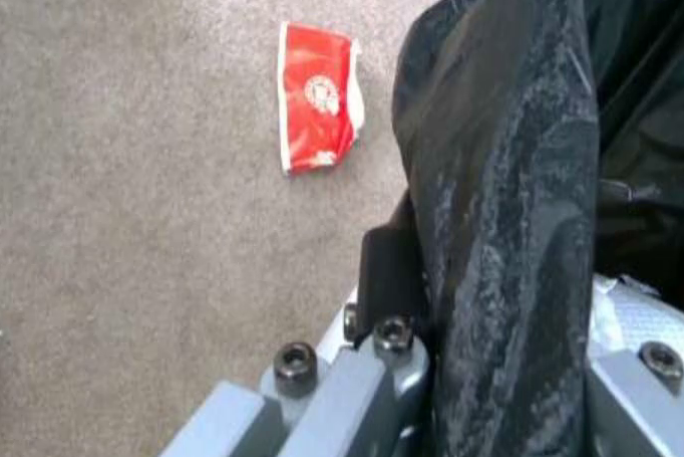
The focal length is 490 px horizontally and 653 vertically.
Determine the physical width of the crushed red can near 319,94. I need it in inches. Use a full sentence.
The real-world width of the crushed red can near 319,94 is close to 3.7 in.
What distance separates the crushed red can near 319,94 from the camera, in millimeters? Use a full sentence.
The range from the camera to the crushed red can near 319,94 is 570 mm.
